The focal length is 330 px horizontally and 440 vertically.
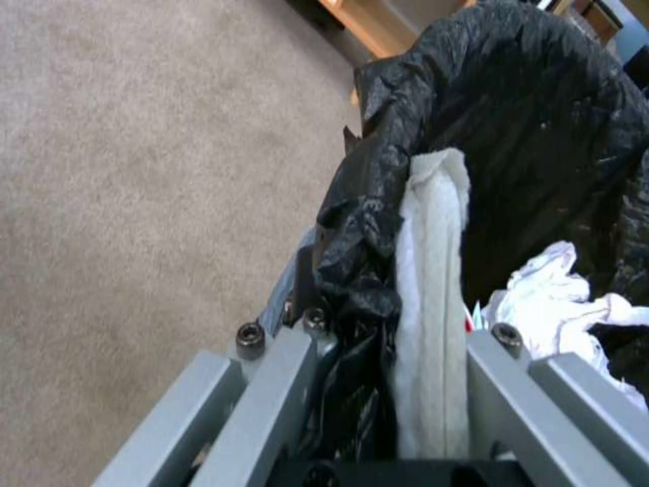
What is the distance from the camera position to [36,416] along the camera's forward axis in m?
0.375

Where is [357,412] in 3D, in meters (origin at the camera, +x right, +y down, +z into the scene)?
(0.010, 0.038, 0.097)

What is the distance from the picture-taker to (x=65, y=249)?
46.2 cm

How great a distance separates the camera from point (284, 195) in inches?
27.93

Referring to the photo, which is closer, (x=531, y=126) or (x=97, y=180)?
(x=531, y=126)

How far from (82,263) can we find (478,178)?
0.511 meters

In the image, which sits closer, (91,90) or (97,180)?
(97,180)

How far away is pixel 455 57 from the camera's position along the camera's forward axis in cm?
13.3

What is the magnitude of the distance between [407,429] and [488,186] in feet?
0.468

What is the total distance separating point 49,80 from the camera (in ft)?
1.844

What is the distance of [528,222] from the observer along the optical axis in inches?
7.98

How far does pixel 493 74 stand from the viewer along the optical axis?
0.152 m

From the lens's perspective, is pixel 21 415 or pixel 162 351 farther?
pixel 162 351

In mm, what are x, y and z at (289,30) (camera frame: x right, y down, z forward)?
(-106, -488, 1019)

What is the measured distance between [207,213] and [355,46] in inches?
33.11

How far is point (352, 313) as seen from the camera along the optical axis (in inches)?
3.91

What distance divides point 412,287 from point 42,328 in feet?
1.622
